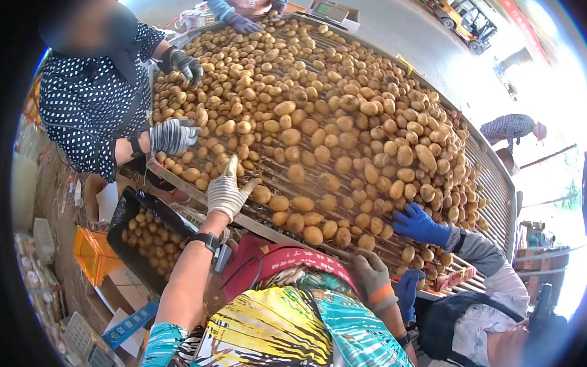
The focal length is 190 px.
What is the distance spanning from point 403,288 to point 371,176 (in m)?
0.346

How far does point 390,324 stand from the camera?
287mm

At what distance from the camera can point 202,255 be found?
1.014 feet

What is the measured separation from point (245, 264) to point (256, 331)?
0.276 metres

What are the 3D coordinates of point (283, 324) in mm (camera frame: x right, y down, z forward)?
(-14, 165, 182)

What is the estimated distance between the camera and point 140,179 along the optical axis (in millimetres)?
1109

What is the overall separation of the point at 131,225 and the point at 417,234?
3.427 ft

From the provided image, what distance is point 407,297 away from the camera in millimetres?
397

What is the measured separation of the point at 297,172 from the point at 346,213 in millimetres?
191

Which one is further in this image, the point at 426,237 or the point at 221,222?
the point at 426,237

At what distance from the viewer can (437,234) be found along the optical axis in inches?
16.88

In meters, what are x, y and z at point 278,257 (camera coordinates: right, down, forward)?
(-0.032, 0.152, 0.377)

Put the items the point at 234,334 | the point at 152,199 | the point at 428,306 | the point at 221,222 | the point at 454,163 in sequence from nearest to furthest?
the point at 234,334 < the point at 221,222 < the point at 428,306 < the point at 454,163 < the point at 152,199

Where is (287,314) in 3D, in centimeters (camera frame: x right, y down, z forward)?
(-1.0, 16.5, 20.3)

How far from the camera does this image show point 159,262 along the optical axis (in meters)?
0.582

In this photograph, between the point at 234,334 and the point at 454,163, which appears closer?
the point at 234,334

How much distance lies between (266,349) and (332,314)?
0.369ft

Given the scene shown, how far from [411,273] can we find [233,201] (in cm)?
51.2

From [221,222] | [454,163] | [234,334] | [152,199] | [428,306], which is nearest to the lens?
[234,334]

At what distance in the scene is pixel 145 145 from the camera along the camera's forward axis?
0.356m

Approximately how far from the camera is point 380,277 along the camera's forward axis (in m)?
0.344

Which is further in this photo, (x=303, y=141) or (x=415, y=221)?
(x=303, y=141)

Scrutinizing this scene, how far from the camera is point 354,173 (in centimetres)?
58.4
